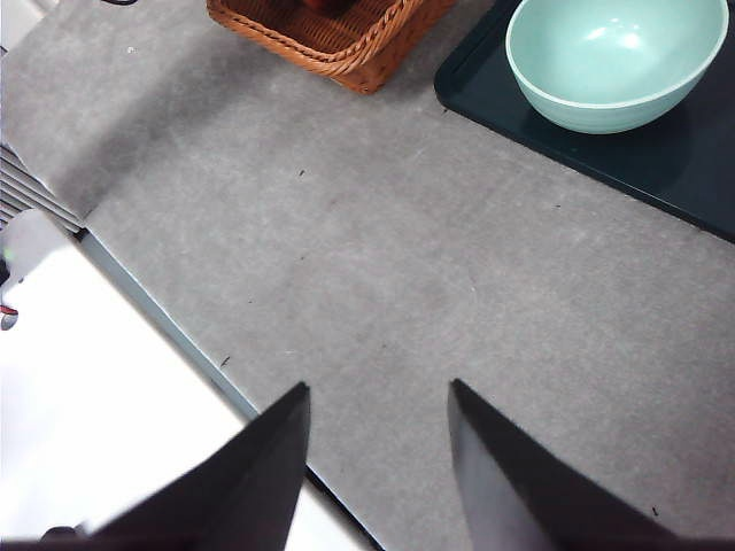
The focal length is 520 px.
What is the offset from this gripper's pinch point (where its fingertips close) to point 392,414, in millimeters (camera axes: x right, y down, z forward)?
(8, 56, 191)

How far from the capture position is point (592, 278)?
308 mm

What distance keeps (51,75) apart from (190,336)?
1.363 ft

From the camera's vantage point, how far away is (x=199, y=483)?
0.08 meters

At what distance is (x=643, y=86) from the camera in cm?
34.2

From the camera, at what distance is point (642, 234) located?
0.31 m

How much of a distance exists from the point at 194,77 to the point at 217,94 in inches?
1.69

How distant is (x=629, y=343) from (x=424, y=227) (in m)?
0.15

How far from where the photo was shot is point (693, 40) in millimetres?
312

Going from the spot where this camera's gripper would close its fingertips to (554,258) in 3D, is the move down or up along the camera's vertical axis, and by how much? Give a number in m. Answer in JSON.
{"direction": "up", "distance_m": 0.039}

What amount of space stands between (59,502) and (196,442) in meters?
0.11

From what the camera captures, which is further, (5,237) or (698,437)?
(5,237)

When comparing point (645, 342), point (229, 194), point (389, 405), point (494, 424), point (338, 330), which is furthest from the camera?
point (229, 194)

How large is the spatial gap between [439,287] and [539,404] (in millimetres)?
94

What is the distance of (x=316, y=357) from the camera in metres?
0.34

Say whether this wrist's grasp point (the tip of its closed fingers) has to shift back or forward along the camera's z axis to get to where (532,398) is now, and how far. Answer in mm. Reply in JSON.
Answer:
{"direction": "forward", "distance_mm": 169}

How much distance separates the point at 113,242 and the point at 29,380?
12.8 centimetres

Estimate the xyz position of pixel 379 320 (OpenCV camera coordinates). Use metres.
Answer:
(0.002, 0.031, 0.340)

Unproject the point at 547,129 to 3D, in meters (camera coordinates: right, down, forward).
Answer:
(0.117, -0.100, 0.357)

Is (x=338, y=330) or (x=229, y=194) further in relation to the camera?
(x=229, y=194)

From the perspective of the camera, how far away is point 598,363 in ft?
0.95

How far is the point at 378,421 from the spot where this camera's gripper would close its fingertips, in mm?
201

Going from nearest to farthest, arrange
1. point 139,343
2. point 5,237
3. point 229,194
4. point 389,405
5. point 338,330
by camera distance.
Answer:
point 389,405 < point 338,330 < point 139,343 < point 229,194 < point 5,237

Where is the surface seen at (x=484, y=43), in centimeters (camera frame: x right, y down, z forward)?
(8.4, -18.0, 40.5)

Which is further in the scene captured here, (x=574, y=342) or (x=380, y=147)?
(x=380, y=147)

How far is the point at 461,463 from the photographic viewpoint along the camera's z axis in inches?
4.24

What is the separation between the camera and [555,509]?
71 millimetres
